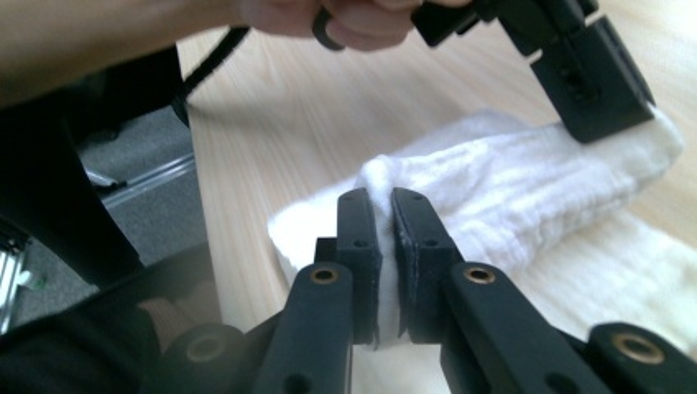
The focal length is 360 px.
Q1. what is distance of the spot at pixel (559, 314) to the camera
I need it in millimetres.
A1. Depth: 143 mm.

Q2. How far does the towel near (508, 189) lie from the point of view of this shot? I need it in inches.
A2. 5.2 in.

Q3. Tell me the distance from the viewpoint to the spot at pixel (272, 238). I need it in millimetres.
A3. Around 180 mm.

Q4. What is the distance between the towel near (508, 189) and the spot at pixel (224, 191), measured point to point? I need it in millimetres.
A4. It comes to 167 mm.

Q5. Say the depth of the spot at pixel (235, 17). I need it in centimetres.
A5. About 19.0 cm.

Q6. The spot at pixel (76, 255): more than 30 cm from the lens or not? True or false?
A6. true

